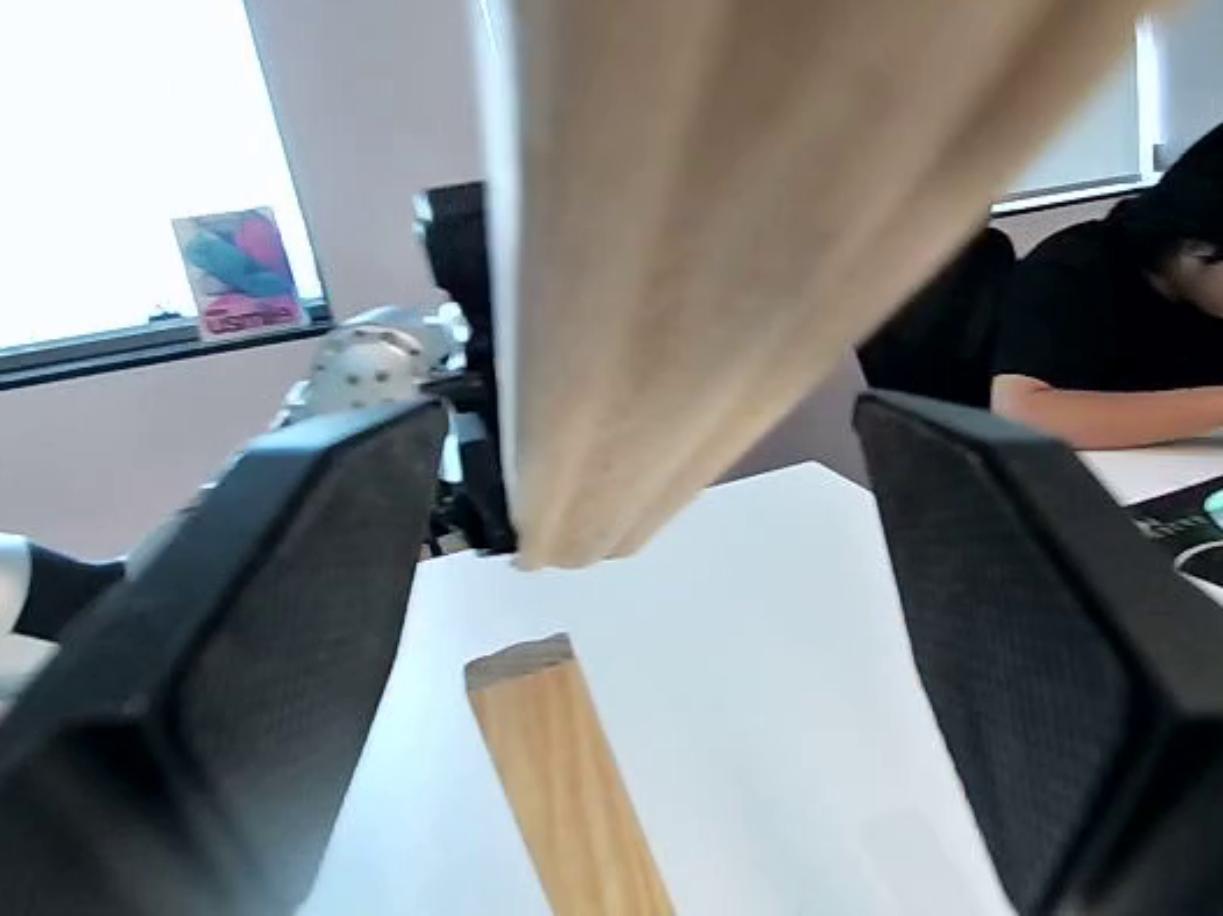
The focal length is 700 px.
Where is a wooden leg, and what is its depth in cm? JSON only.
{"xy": [526, 689], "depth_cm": 21.1}
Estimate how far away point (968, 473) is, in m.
0.071
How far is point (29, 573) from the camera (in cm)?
32.4
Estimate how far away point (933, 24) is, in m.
0.063
